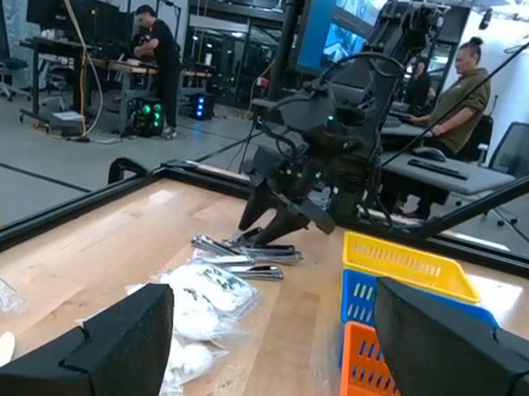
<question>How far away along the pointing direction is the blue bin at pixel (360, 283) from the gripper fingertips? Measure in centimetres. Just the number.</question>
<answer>29.2</answer>
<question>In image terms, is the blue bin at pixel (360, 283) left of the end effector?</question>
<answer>no</answer>
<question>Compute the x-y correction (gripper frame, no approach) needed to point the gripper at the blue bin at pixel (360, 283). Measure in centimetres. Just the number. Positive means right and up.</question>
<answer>[12.8, -15.9]</answer>
